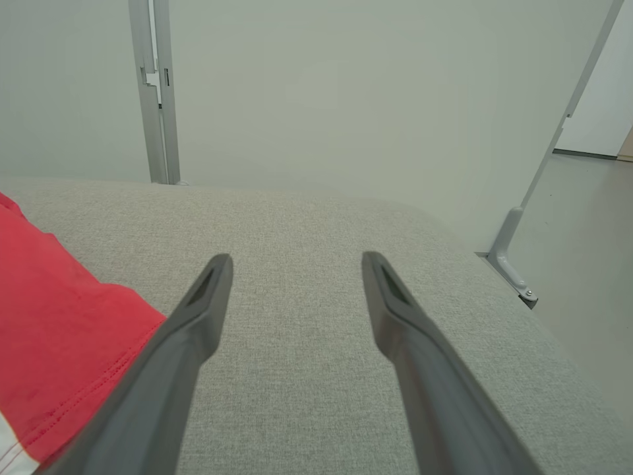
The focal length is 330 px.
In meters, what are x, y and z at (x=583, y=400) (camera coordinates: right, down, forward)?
(0.212, 0.130, 0.270)

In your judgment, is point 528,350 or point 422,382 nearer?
point 422,382

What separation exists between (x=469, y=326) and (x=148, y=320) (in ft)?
0.911

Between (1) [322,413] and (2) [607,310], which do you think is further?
(2) [607,310]

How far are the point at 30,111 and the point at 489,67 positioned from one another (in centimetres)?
106.1

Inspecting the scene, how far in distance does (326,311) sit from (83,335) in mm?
189

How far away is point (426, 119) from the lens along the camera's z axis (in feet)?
2.696

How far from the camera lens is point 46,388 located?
17.2cm

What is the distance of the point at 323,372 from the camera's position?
243 millimetres

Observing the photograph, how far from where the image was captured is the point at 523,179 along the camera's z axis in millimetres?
944

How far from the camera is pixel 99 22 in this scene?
0.614 meters

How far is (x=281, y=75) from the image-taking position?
28.56 inches

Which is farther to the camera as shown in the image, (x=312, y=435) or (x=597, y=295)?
(x=597, y=295)

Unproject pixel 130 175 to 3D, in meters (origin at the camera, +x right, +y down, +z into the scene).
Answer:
(-0.464, -0.156, 0.778)

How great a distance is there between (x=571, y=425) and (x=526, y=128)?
0.820 m

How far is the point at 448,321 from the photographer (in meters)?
0.315

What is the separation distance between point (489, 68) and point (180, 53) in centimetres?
70.0

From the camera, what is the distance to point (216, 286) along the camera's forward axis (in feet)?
0.299

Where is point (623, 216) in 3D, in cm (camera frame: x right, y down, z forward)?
(199.5, -14.0, 223.5)

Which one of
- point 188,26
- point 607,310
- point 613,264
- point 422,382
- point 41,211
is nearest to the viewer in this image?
point 422,382

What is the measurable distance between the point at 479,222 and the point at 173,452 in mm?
1072

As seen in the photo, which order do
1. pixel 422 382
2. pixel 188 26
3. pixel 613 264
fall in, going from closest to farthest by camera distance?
pixel 422 382 < pixel 188 26 < pixel 613 264

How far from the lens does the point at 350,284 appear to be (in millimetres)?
334
